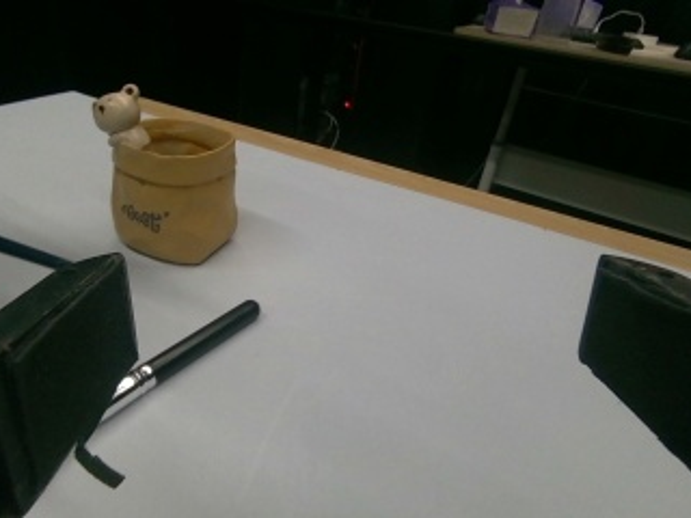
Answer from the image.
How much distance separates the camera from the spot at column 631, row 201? roughly 59.2 inches
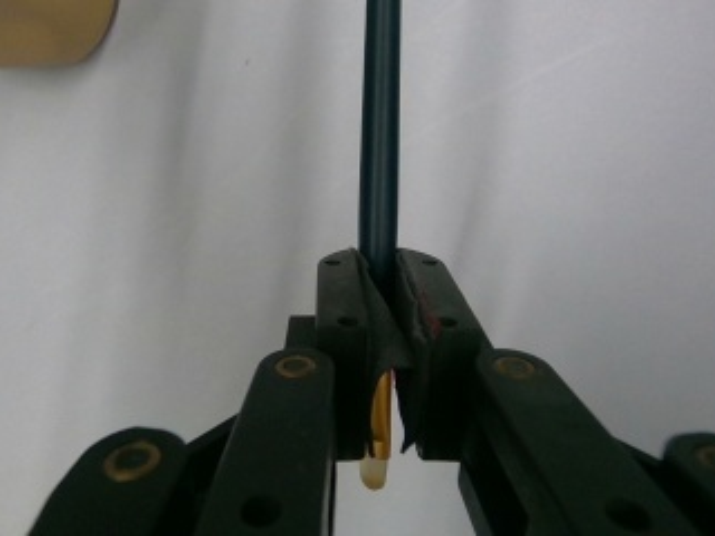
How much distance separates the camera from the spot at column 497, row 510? roughly 2.6 inches
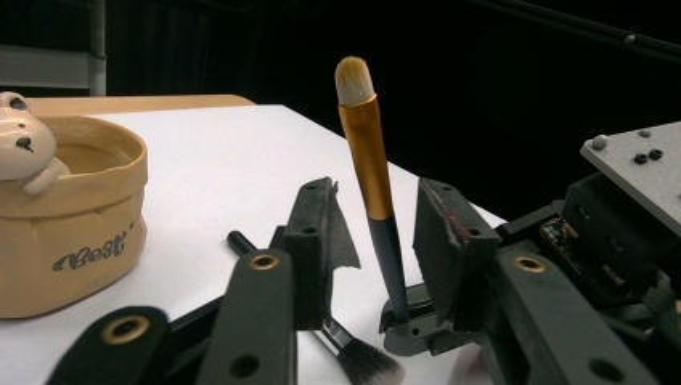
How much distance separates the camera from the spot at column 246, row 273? roughly 2.6 inches
